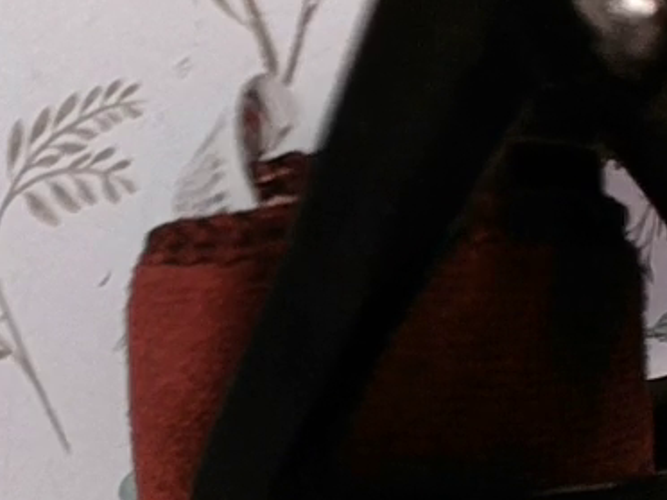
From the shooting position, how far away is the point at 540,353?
56 mm

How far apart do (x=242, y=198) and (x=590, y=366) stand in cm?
6.0

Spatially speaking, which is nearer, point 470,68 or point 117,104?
point 470,68

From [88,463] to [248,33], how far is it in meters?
0.074

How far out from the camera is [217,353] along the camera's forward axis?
0.062 metres

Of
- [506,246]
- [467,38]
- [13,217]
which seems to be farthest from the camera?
[13,217]

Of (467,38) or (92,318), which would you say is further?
(92,318)

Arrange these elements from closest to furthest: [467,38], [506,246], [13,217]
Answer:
[467,38], [506,246], [13,217]

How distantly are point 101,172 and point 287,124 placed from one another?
3.1 centimetres

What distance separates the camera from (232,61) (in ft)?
0.317

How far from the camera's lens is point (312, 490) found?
2.18 inches

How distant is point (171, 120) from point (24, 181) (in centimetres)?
2.5

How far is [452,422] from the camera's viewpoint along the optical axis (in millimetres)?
55

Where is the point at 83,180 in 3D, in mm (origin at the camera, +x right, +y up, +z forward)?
(-39, 11, 90)

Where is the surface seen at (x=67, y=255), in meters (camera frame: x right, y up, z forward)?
(-0.041, 0.000, 0.089)

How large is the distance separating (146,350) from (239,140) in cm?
4.2

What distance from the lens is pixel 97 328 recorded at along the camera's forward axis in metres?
0.090

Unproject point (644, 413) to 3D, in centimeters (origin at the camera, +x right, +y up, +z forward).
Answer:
(3.3, -1.7, 5.7)

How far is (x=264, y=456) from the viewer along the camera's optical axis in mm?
54

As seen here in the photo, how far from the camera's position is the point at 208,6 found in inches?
3.77

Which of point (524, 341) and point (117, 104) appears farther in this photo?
point (117, 104)

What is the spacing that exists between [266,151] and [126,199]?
0.93 inches

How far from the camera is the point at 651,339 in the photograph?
0.120 m
